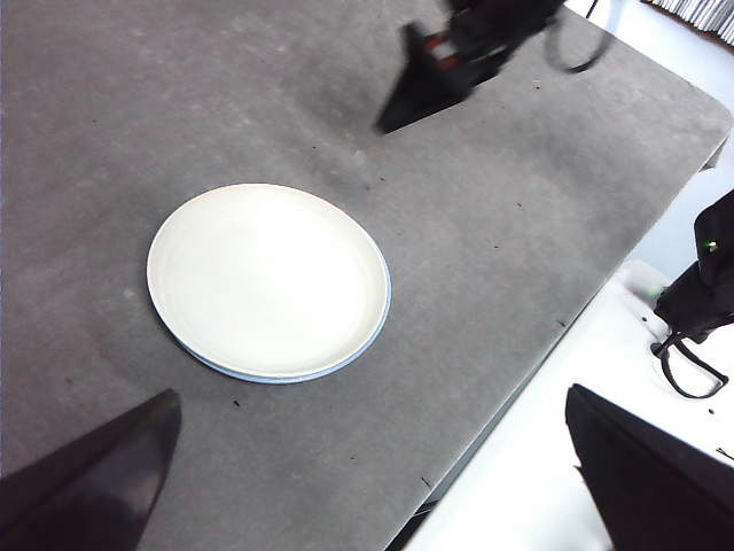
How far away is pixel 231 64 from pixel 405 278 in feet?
1.209

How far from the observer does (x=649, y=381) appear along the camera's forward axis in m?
0.496

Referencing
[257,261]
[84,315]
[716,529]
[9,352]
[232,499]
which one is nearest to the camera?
[716,529]

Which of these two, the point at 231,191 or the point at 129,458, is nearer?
the point at 129,458

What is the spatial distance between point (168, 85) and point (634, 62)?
29.16 inches

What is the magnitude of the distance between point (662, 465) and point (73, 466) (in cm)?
9.7

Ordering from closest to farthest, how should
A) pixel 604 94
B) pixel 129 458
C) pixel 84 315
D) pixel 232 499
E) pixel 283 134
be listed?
pixel 129 458 → pixel 232 499 → pixel 84 315 → pixel 283 134 → pixel 604 94

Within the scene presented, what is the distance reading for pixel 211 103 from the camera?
0.606 m

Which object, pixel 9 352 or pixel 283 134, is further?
pixel 283 134

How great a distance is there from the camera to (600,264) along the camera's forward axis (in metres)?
0.582

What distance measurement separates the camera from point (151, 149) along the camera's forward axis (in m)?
0.547

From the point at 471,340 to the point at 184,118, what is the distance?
396 millimetres

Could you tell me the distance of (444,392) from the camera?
1.482 ft

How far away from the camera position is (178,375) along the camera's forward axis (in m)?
0.412

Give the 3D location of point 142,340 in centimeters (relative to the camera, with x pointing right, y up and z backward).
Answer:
(-18.8, -5.2, -42.3)

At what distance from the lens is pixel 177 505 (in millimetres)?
359

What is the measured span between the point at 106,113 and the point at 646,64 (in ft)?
2.723

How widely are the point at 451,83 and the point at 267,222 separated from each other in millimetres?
211

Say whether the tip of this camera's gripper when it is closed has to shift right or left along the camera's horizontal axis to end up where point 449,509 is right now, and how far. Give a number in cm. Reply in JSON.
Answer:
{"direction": "right", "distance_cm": 5.5}

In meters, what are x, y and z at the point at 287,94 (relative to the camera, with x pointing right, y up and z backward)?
(-0.109, 0.224, -0.644)

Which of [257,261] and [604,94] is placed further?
[604,94]

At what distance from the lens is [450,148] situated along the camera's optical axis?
647 mm

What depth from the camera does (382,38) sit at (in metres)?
0.764

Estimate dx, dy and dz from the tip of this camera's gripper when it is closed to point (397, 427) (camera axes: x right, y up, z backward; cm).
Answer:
(1.7, -9.4, -30.1)

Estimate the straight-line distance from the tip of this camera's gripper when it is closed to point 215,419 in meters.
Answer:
0.311

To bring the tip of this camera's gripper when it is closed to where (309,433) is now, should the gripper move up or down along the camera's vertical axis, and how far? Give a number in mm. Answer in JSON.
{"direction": "down", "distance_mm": 93}

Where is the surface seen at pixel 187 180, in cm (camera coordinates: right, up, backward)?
(-19.2, 9.7, -53.3)
